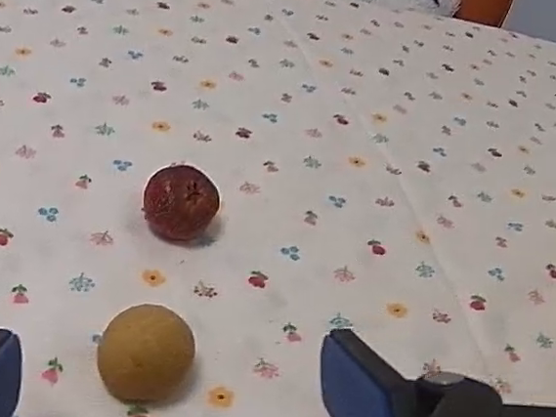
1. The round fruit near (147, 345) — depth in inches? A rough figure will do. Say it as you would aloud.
eight inches
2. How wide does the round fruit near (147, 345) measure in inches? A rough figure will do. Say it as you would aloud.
one inch
